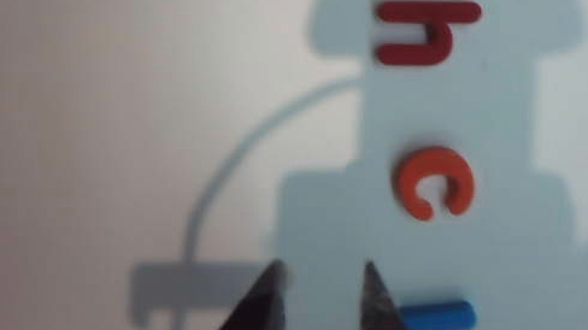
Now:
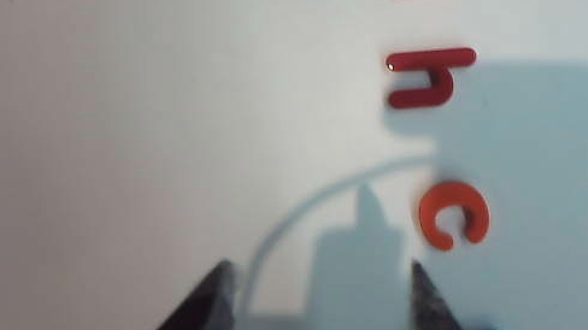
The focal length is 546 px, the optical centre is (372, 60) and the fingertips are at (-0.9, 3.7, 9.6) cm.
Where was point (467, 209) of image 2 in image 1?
[451, 179]
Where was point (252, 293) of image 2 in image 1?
[198, 237]
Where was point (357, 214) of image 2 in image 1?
[328, 164]
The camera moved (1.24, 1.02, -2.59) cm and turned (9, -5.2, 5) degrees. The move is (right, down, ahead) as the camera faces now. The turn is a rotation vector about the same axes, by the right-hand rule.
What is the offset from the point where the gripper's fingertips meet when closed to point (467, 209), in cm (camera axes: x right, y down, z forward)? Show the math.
Same point in image 1: (451, 179)
Lens distortion: small
With the camera's turn undone = (451, 179) rotated by (-9, 5.2, -5) degrees = (522, 266)
Parallax in y = 266 - 209 = 57 px
Pixels from centre = 266 - 60 = 206 px
Depth = (focal length · move down - pixels from centre · move ahead) / parallax = (546 · 1.02 - 206 · (-2.59)) / 57 = (556.92 - (-533.54)) / 57 = 1090.46 / 57 = 19.1 cm
Right of the camera = (x - centre x) · depth / focal length = (467 - 372) · 19.1 / 546 = 3.3 cm
Down from the camera = (y - centre y) · depth / focal length = (209 - 60) · 19.1 / 546 = 5.2 cm
Offset = (right, down, depth) - fingertips = (3.3, 5.2, 19.1) - (-0.9, 3.7, 9.6) = (4.2, 1.5, 9.5) cm
Would the fingertips close on that exact spot? no
